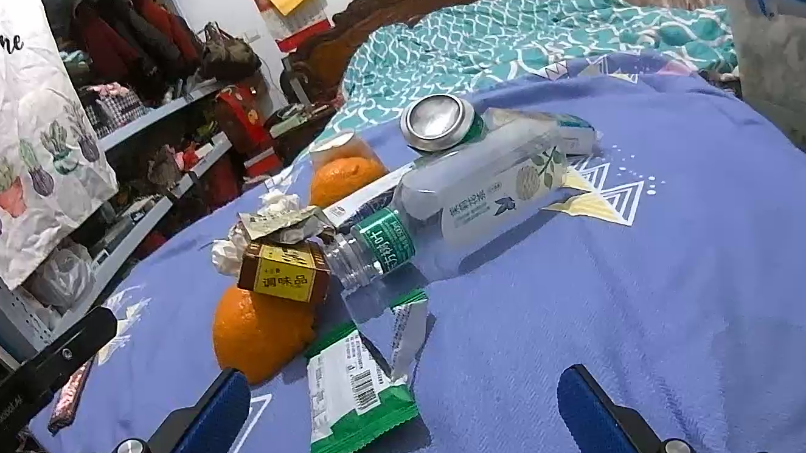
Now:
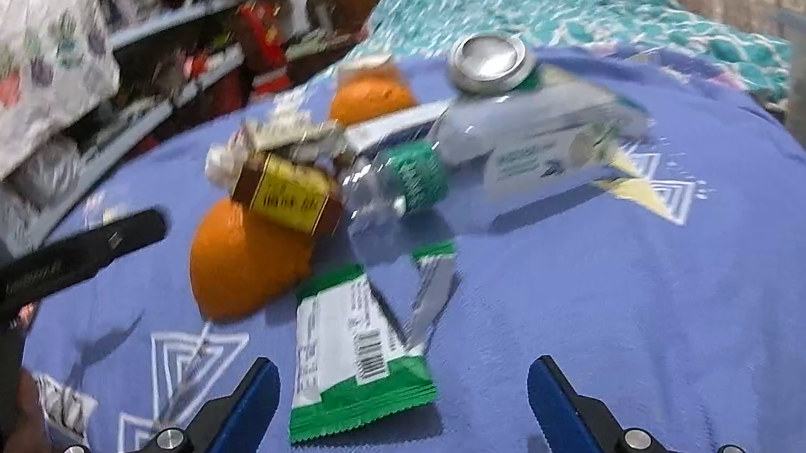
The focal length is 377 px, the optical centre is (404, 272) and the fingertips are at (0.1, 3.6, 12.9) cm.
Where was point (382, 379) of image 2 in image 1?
[375, 407]
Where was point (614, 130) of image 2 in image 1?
[555, 156]
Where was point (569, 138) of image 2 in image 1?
[513, 175]
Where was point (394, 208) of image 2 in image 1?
[375, 269]
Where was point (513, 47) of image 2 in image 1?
[456, 102]
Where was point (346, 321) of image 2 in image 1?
[344, 368]
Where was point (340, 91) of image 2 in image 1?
[317, 173]
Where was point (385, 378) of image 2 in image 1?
[378, 406]
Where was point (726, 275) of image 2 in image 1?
[680, 259]
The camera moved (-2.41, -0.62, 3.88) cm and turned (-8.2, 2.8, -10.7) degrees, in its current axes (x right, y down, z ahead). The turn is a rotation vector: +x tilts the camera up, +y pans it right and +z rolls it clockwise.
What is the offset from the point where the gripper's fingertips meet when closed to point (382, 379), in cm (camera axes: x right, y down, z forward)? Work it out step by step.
Same point in image 1: (375, 407)
Lens distortion: small
Corrected for the turn = (375, 407) rotated by (8.2, -2.8, 10.7) degrees = (339, 341)
Disparity in x = 339 - 382 = -43 px
Pixels from centre = 339 - 404 = -65 px
Depth = (focal length * move right - pixels from centre * move ahead) / disparity = (377 * (-2.41) - (-65) * 3.88) / (-43) = (-908.57 - (-252.2)) / (-43) = -656.37 / (-43) = 15.3 cm
Right of the camera: about -0.9 cm
Down from the camera: about 4.5 cm
From the fingertips = (right, down, depth) - fingertips = (-0.9, 4.5, 15.3) - (0.1, 3.6, 12.9) = (-1.0, 0.9, 2.4) cm
Would the fingertips close on that exact spot? no
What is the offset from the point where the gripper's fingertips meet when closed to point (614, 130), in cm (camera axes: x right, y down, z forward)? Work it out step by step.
Same point in image 1: (555, 156)
Lens distortion: too large to triangulate
Estimated depth: about 22.8 cm
Right of the camera: about 15.3 cm
Down from the camera: about -10.3 cm
From the fingertips = (right, down, depth) - fingertips = (15.3, -10.3, 22.8) - (0.1, 3.6, 12.9) = (15.2, -13.9, 9.9) cm
Would the fingertips close on that exact spot? no
